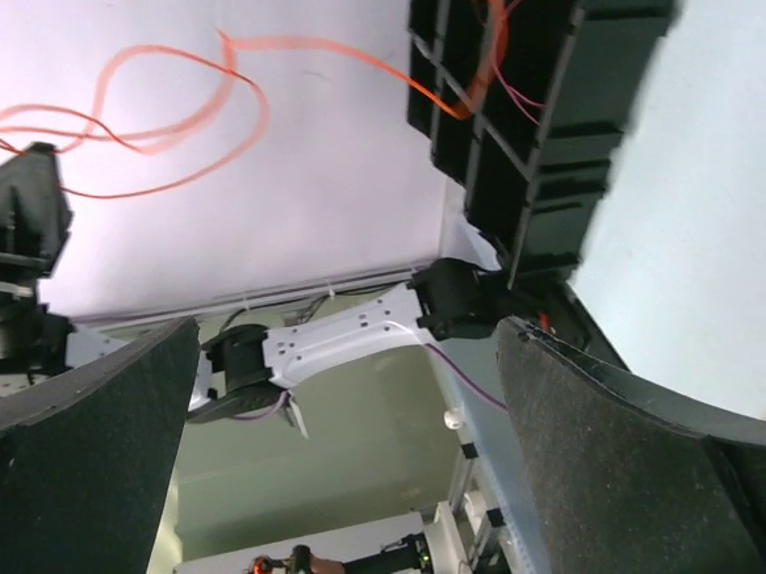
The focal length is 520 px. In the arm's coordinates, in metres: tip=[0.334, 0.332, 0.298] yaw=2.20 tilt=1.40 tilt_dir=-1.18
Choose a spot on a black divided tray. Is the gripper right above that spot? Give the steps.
Black divided tray: at (584, 42)
Spot straight below the gripper: right of the picture
Offset right in the picture: about -0.228 m
Offset up in the picture: about 0.009 m
Picture right, in the arm's axes = (cos(yaw), sin(yaw)) = (cos(2.20), sin(2.20)) = (-0.589, 0.808)
Picture up, in the arm's axes = (-sin(yaw), cos(yaw)) = (-0.808, -0.589)
Move = offset right * picture right + offset up * picture up = -0.228 * (-0.589, 0.808) + 0.009 * (-0.808, -0.589) = (0.127, -0.190) m
Goal = tip + move = (0.334, 0.332) + (0.127, -0.190) = (0.461, 0.142) m
Distance to move = sqrt(0.127^2 + (-0.190)^2) = 0.229 m
Lined up (within 0.02 m)? 0.229 >= 0.02, so no
